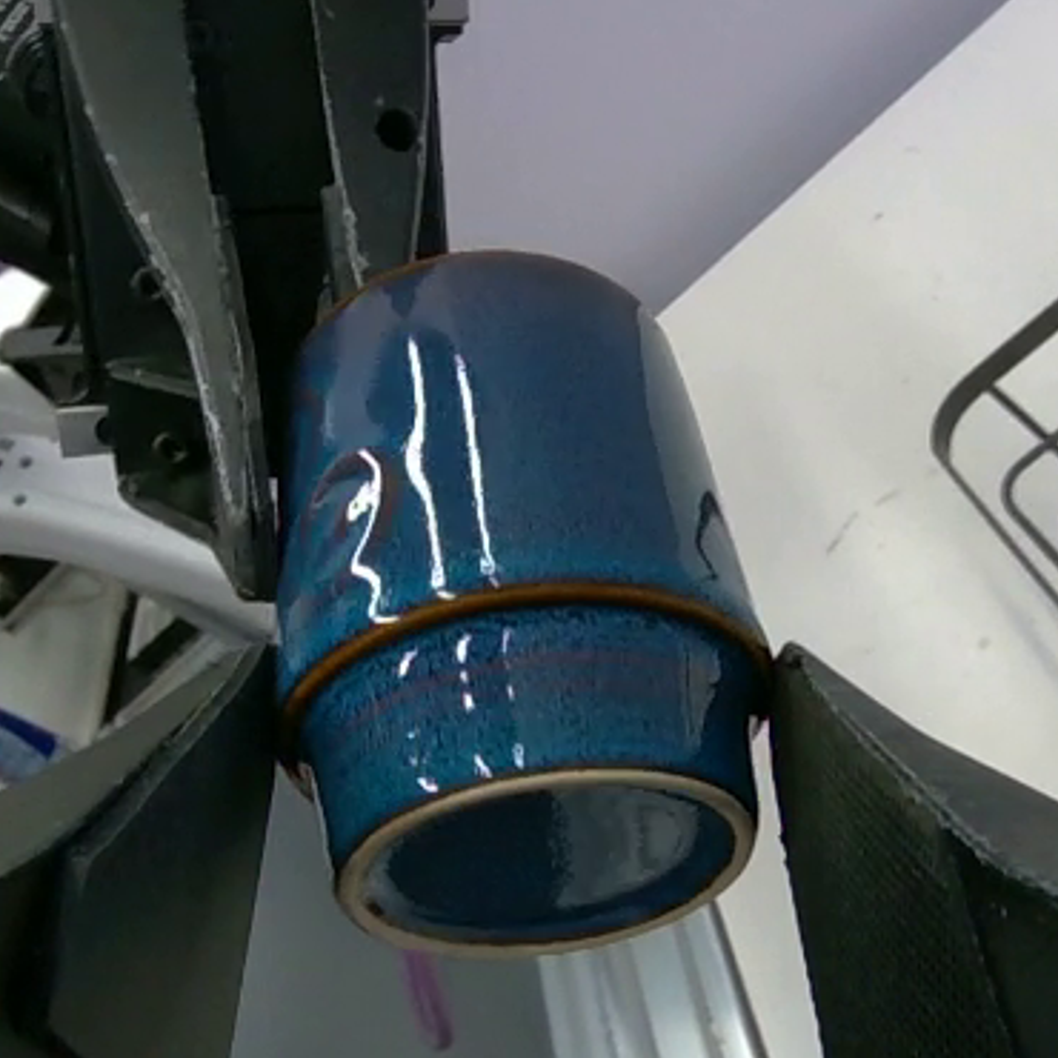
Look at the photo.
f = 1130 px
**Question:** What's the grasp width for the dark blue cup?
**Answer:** Measured across, the dark blue cup comes to 5.5 cm.

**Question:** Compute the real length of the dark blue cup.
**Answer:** Taking its longest dimension, the dark blue cup measures about 9.0 cm.

